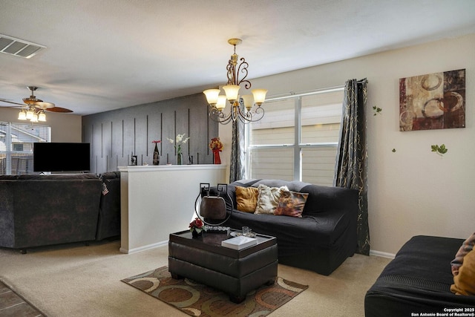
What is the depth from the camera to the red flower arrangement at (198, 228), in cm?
292.1
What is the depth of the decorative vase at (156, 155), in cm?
500.0
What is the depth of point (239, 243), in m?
2.584
